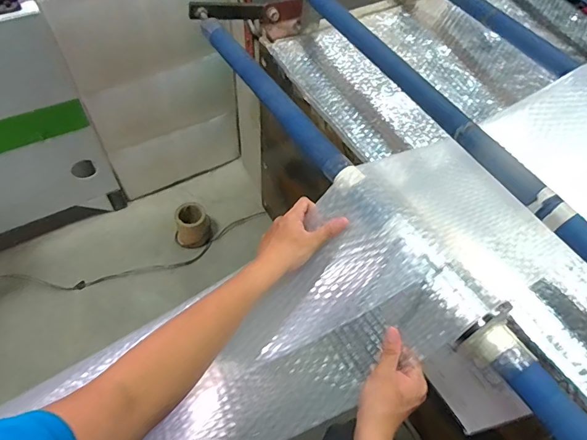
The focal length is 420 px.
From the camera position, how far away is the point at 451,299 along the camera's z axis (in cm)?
45.4

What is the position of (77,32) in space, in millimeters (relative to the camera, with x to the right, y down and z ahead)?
(-517, -447, 1004)

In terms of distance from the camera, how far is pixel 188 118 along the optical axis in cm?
142.2

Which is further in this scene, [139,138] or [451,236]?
[139,138]

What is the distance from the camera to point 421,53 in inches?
32.79

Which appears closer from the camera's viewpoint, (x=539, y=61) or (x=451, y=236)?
(x=451, y=236)

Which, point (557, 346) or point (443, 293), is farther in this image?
point (557, 346)

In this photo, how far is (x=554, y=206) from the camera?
52.4 cm

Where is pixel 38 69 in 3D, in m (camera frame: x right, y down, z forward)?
(-0.628, -0.371, 1.034)

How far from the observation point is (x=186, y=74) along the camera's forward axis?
1.286m

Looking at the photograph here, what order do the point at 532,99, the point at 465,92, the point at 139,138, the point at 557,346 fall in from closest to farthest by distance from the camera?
1. the point at 557,346
2. the point at 532,99
3. the point at 465,92
4. the point at 139,138

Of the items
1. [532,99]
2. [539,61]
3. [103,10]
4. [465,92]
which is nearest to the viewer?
[532,99]

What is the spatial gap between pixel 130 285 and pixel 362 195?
42.95 inches

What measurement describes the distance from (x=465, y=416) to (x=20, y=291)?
1310mm

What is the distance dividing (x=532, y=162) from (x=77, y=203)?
52.84 inches

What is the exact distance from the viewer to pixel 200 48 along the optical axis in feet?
4.051

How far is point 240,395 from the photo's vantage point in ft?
1.666

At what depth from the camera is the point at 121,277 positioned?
1.364 m

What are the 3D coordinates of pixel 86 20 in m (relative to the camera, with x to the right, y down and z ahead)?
(-0.489, -0.473, 0.993)

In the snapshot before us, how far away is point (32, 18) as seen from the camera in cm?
92.9

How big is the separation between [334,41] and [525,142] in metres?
0.418

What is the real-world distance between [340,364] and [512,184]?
1.071ft

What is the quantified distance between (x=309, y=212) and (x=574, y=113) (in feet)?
1.433
